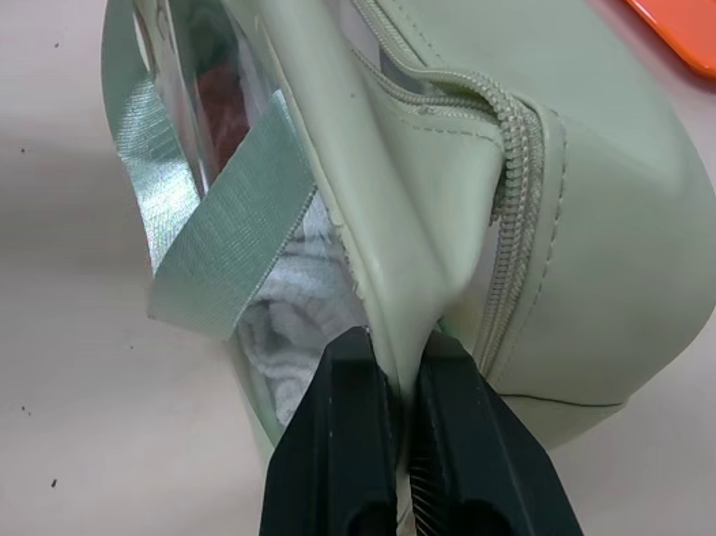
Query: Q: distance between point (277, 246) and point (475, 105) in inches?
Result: 2 in
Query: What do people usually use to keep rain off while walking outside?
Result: An umbrella
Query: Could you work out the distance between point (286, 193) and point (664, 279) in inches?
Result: 3 in
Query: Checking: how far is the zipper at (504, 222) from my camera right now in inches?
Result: 3 in
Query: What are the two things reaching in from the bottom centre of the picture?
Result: Gripper jaws
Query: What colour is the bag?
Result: The bag is a pale green.
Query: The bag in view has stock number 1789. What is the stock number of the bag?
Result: 1789
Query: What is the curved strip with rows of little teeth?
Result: It is a zipper.
